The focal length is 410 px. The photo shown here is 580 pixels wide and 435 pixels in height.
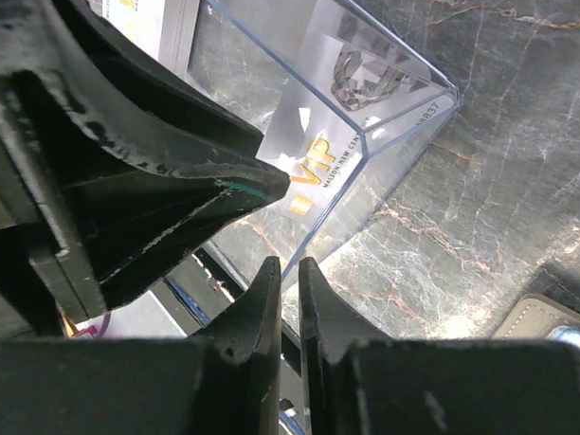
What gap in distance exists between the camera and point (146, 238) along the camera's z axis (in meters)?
0.121

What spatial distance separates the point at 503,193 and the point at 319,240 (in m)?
0.100

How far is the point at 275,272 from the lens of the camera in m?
0.124

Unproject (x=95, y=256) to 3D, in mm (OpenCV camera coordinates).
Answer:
(-53, 11, 112)

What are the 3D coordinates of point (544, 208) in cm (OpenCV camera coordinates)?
(8.7, -0.3, 13.7)

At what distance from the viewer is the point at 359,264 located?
0.209 metres

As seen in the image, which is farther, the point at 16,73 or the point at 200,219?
the point at 200,219

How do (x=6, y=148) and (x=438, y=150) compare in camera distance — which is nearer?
(x=6, y=148)

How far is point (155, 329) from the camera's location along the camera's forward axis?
47.2 centimetres

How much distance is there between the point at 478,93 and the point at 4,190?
0.136 metres

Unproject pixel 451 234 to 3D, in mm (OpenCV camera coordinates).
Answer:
(66, 7, 166)

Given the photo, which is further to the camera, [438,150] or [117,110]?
[438,150]

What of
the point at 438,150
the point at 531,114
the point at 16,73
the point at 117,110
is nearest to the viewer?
the point at 16,73

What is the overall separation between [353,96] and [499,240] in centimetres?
7.7

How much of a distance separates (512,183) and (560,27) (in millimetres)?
50

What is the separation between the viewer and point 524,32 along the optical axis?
0.397ft

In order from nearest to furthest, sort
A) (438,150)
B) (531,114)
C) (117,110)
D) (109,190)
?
(117,110)
(109,190)
(531,114)
(438,150)

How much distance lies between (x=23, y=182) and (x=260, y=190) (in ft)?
0.271

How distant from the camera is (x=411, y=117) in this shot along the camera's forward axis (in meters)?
0.148

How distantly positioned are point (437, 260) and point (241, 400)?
0.472 ft

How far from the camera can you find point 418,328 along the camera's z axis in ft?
0.653

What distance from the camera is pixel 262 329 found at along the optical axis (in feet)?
0.270

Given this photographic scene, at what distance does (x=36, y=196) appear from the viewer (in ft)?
0.240
